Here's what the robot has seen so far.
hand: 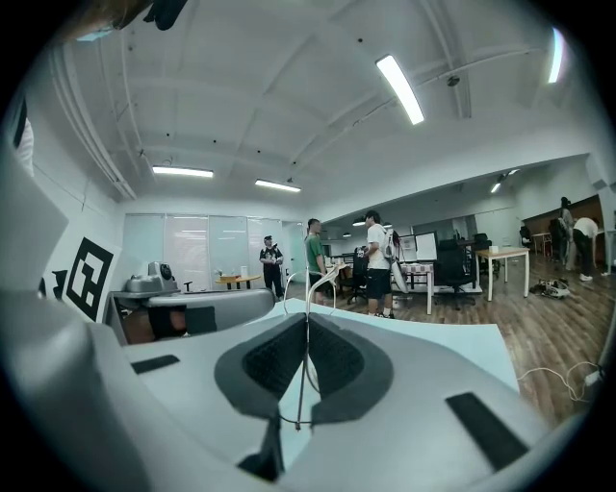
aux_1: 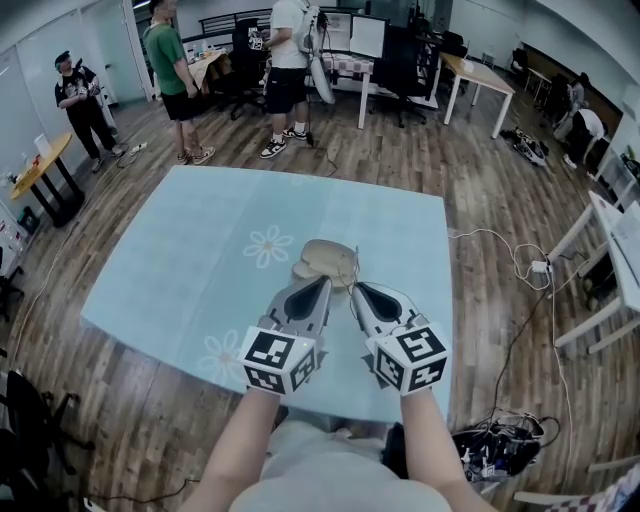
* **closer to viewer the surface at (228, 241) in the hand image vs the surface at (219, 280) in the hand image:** The surface at (219, 280) in the hand image.
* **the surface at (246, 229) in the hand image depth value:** 13.2 ft.
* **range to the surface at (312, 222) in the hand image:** 7.9 ft.
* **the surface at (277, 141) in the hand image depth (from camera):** 9.5 ft.
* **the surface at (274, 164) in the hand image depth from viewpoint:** 11.6 ft.
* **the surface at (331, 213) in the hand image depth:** 14.4 ft.
